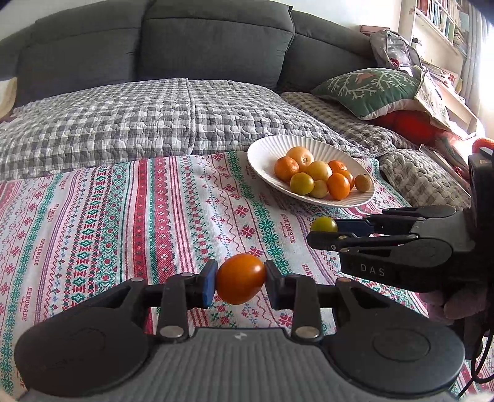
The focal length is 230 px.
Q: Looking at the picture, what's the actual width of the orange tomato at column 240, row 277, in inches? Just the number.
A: 1.1
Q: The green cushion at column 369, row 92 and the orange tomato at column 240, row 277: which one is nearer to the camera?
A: orange tomato
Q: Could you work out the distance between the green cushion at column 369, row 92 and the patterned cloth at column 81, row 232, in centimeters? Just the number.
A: 71.2
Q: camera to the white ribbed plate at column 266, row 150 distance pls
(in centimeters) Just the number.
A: 38.1
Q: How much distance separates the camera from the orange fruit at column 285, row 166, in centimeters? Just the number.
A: 32.3
